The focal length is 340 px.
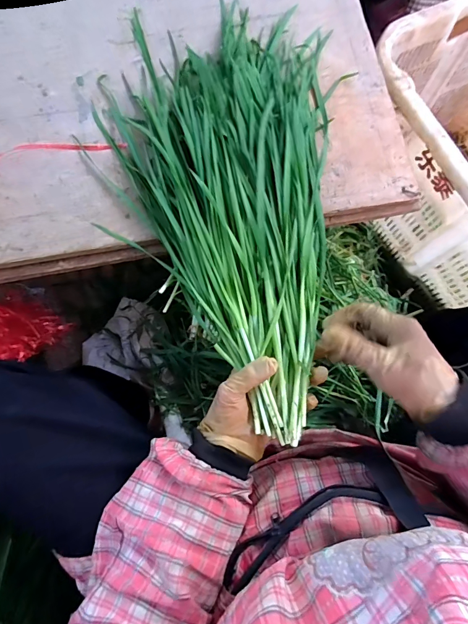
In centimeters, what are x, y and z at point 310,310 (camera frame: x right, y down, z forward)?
(7.9, -0.1, 35.6)

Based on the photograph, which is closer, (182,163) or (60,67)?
(182,163)

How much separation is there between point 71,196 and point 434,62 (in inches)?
26.86

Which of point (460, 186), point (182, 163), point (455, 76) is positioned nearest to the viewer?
point (182, 163)

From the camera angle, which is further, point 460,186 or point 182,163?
point 460,186

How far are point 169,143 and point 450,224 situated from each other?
1.521 ft

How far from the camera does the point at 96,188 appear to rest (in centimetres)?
43.7

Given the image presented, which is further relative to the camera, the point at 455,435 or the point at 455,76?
the point at 455,76

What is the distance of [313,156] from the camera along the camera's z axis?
452 millimetres

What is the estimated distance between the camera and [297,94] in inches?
18.13

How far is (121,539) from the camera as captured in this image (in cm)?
30.1

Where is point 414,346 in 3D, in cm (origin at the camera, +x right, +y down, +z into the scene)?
(14.9, 2.9, 28.5)

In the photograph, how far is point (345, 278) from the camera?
0.536m

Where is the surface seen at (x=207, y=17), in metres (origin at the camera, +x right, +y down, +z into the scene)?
(-0.038, -0.421, 0.514)

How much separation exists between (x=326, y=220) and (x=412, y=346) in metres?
0.231

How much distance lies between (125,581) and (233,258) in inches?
11.79

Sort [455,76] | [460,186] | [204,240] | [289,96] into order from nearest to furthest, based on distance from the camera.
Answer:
[204,240]
[289,96]
[460,186]
[455,76]

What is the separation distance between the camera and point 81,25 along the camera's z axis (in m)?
0.507

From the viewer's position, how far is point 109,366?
69.6 centimetres

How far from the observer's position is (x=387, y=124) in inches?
18.60

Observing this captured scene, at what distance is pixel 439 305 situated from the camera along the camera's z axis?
684 mm

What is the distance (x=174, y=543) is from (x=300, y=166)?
41.7 centimetres

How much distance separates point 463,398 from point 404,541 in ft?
0.422
